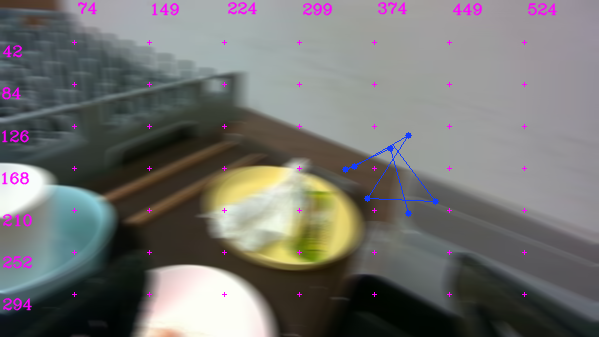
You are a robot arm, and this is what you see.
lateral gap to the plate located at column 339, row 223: right by 2 inches
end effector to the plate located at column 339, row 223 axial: 10 inches
